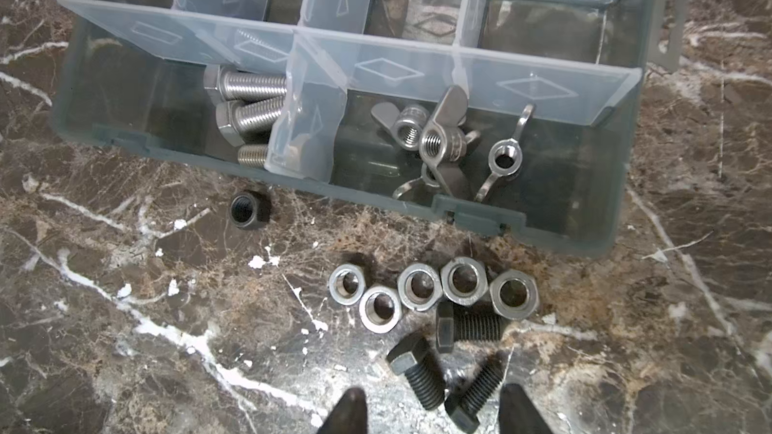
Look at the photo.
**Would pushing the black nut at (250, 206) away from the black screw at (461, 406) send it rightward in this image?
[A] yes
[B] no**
[B] no

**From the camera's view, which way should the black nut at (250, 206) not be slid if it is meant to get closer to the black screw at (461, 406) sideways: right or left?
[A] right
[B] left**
[B] left

